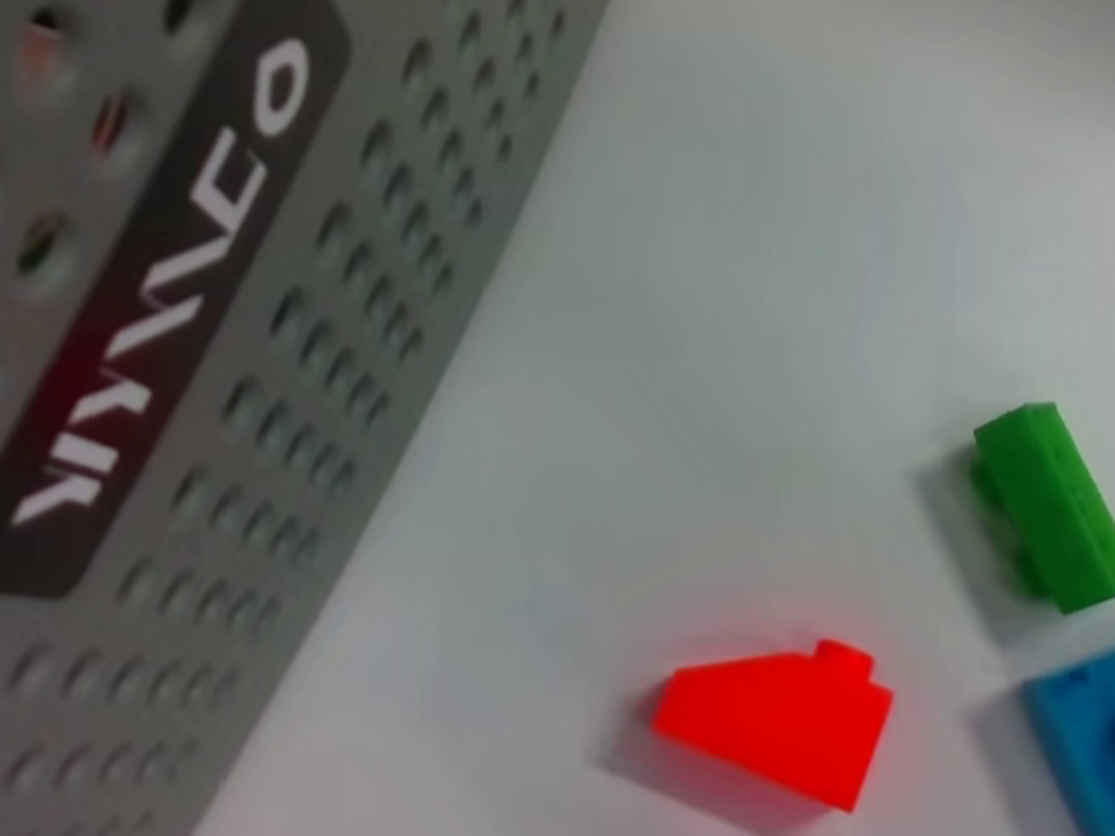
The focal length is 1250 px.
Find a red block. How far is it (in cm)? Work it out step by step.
Position in the image: (796, 720)
Edge pixels: (695, 666), (876, 741)
Size in pixels = √((876 − 695)² + (741 − 666)²) = 196 px
Actual size ≈ 2.9 cm
Depth = focal length × actual size ÷ size in pixels = 1250 × 2.9 ÷ 196 = 18.5 cm
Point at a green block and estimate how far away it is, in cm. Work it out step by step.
Position in the image: (1075, 560)
Edge pixels: (1000, 417), (1093, 604)
Size in pixels = √((1093 − 1000)² + (604 − 417)²) = 209 px
Actual size ≈ 3.1 cm
Depth = focal length × actual size ÷ size in pixels = 1250 × 3.1 ÷ 209 = 18.5 cm
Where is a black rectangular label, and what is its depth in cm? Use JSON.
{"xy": [72, 462], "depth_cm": 10.3}
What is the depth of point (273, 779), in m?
0.199
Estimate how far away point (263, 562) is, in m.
0.154
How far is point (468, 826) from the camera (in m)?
0.197
